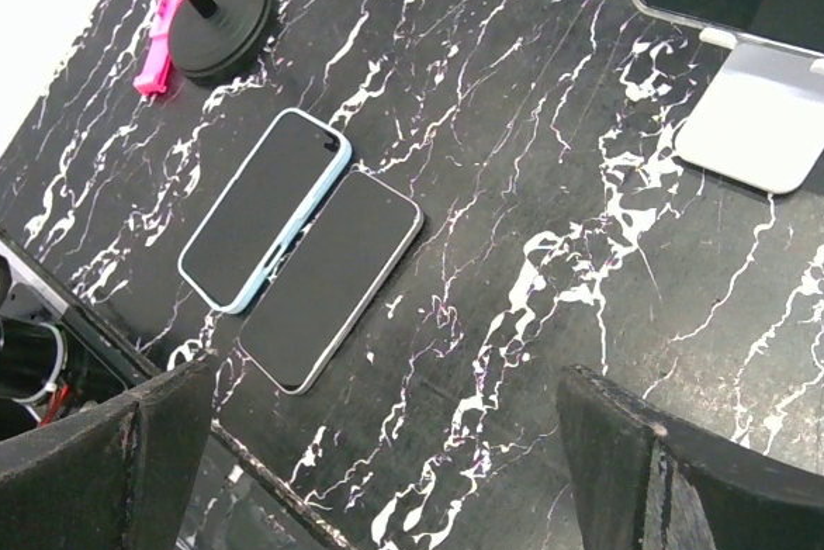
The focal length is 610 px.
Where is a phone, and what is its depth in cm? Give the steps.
Position in the image: (298, 158)
Opposite edges: (201, 296), (323, 124)
Size in the image = √((323 - 201)² + (296 - 124)²) = 211 px
True size ≈ 15.3 cm
Depth = focal length · true size / size in the image = 610 · 15.3 / 211 = 44.2 cm
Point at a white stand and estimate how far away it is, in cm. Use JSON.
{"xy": [778, 97], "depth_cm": 31.5}
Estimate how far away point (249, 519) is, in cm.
38.8
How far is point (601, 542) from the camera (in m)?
0.116
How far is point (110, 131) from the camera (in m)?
0.562
